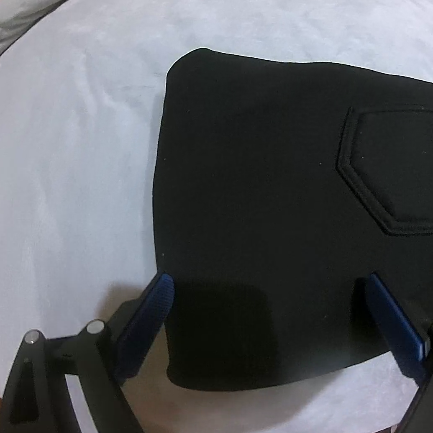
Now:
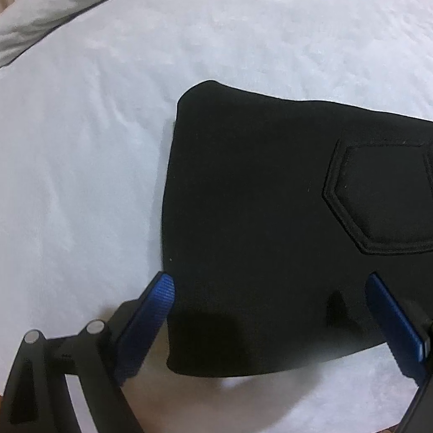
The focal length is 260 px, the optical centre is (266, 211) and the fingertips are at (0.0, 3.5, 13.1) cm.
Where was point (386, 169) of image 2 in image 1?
[407, 139]
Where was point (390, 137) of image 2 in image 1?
[406, 101]
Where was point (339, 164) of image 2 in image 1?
[352, 132]
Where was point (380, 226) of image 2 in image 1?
[403, 202]
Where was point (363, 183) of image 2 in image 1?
[382, 158]
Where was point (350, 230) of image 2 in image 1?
[371, 207]
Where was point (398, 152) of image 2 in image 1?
[419, 120]
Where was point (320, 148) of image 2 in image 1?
[328, 115]
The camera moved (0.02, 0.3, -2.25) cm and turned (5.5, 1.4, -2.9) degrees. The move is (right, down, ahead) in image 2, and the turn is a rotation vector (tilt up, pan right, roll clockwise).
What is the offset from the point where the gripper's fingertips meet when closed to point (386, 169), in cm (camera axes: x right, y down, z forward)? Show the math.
Match in image 1: (407, 139)
Lens distortion: too large to triangulate
Depth by eye ≈ 15.9 cm
Right of the camera ≈ 8.0 cm
Down from the camera ≈ -2.8 cm
Offset = (right, down, depth) - fingertips = (8.0, -2.8, 15.9) - (0.0, 3.5, 13.1) = (8.0, -6.3, 2.8) cm
Between the fingers? no
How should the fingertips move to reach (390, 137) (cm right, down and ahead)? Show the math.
Match in image 1: (406, 101)
Lens distortion: too large to triangulate
Depth by eye ≈ 16.8 cm
Right of the camera ≈ 9.0 cm
Down from the camera ≈ -5.4 cm
Offset = (right, down, depth) - fingertips = (9.0, -5.4, 16.8) - (0.0, 3.5, 13.1) = (9.0, -8.9, 3.7) cm
Between the fingers? no
